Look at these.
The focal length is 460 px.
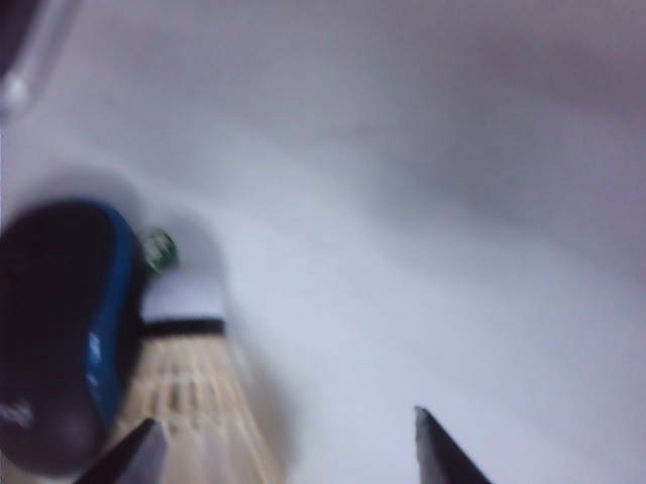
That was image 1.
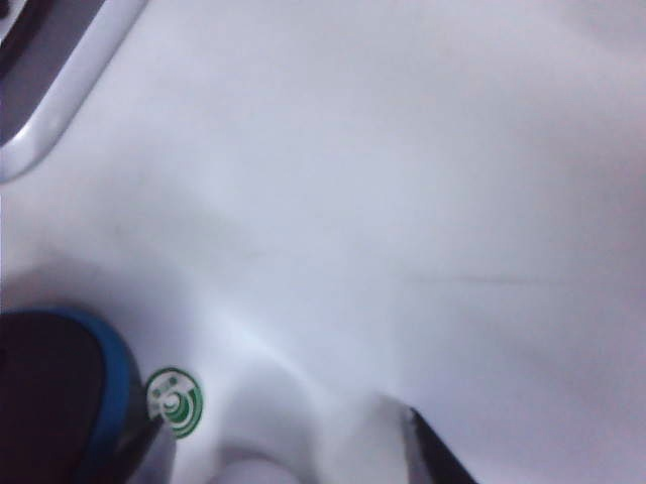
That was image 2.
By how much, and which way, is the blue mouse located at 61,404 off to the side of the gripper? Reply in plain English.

0.048 m left.

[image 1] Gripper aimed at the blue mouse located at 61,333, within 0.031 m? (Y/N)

N.

